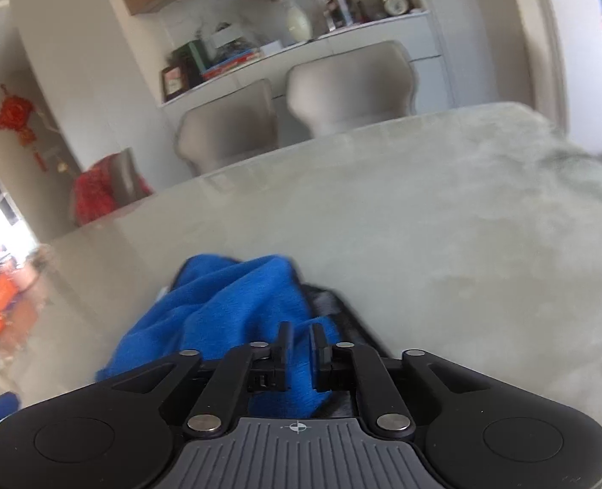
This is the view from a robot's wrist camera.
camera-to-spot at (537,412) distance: 5 centimetres
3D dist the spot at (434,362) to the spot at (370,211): 25 centimetres
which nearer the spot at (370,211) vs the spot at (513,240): the spot at (513,240)
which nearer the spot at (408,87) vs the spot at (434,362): the spot at (434,362)
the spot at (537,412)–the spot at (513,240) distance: 20 centimetres
